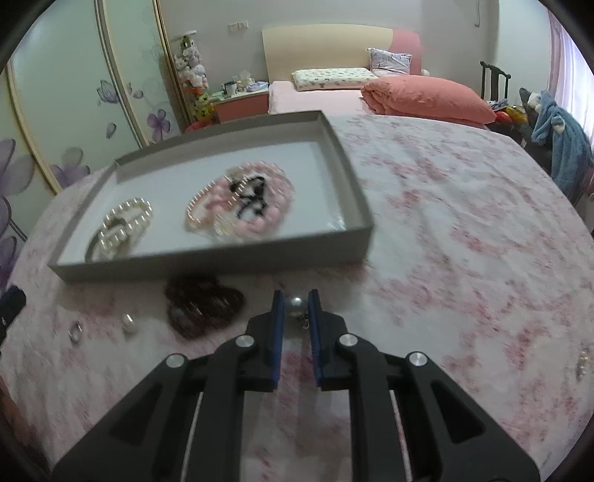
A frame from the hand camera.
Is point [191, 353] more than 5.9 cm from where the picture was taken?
yes
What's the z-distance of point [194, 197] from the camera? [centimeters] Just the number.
20.2
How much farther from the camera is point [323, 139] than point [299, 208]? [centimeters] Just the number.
6.0
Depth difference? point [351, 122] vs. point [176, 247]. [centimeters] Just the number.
12.8
